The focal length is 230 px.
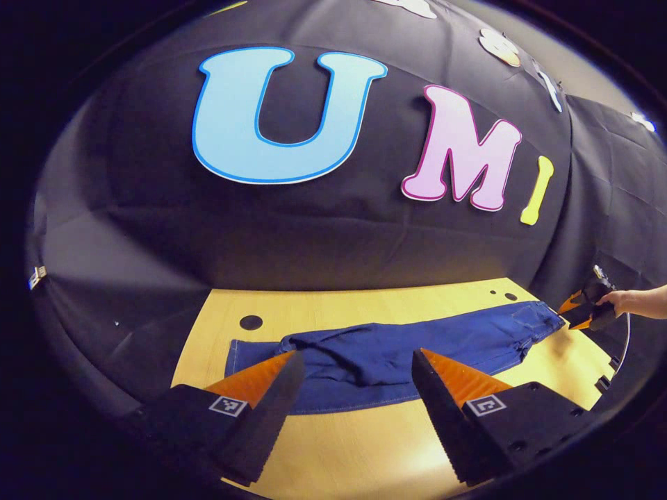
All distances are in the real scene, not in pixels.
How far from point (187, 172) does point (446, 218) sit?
55.6 cm

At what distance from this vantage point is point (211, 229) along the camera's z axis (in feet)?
1.323

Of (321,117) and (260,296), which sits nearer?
(321,117)

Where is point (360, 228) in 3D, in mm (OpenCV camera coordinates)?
(56, -50, 454)

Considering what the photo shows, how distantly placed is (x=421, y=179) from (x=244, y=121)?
1.137ft

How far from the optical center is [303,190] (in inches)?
15.04

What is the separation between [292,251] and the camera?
0.470m

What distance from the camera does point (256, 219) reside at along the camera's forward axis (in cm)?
40.7

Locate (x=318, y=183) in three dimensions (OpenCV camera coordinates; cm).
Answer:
(-2.8, -13.3, 37.7)

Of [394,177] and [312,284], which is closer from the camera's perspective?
[394,177]

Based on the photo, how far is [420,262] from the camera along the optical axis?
54.1cm

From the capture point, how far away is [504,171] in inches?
15.87

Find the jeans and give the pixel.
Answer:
[399, 351]

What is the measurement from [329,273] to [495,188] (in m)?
0.484

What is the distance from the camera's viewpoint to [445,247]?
1.715ft

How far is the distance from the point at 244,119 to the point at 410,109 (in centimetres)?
28.5

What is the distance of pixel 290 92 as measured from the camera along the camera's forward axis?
269 millimetres
